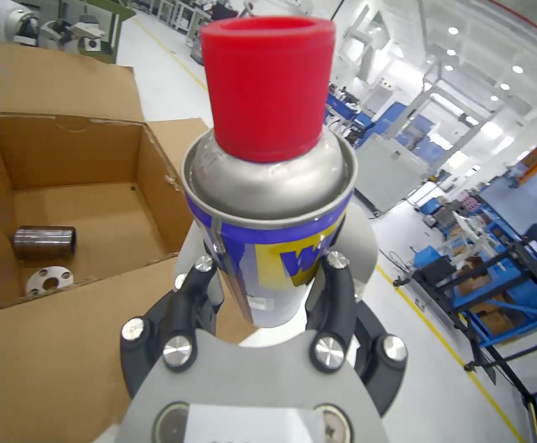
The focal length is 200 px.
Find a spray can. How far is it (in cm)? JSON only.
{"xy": [269, 180], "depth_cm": 6.3}
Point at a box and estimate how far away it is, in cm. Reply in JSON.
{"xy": [82, 160], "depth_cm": 38.5}
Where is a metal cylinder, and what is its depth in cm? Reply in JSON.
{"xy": [32, 242], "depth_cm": 28.3}
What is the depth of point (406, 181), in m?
2.79
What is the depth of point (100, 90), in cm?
35.5
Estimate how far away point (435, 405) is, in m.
1.22
